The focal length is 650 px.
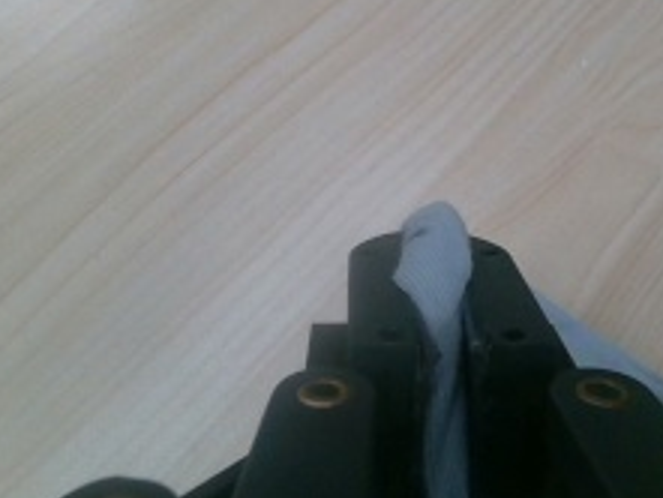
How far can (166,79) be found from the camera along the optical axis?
237 millimetres

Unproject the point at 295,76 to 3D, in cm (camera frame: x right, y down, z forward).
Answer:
(-1.3, -6.3, 23.9)

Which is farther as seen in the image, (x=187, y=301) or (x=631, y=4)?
(x=631, y=4)

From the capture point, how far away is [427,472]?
8.7 cm

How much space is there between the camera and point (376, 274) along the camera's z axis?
0.10m

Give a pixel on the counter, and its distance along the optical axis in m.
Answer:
(100,160), 0.226 m

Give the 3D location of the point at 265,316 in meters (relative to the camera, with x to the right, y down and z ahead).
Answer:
(-0.021, 0.021, 0.207)

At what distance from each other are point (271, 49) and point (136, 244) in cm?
8.8

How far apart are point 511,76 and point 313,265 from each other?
0.10m

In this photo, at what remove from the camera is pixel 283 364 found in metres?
0.20

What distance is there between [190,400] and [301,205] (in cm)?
7.2

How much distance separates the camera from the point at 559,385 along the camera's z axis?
0.243 ft

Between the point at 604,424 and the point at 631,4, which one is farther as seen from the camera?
the point at 631,4

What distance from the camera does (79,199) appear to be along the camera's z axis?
0.722 ft

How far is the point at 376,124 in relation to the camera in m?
0.23

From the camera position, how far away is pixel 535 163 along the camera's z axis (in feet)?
0.75

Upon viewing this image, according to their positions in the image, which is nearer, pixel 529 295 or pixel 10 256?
pixel 529 295

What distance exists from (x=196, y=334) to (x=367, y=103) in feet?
0.33
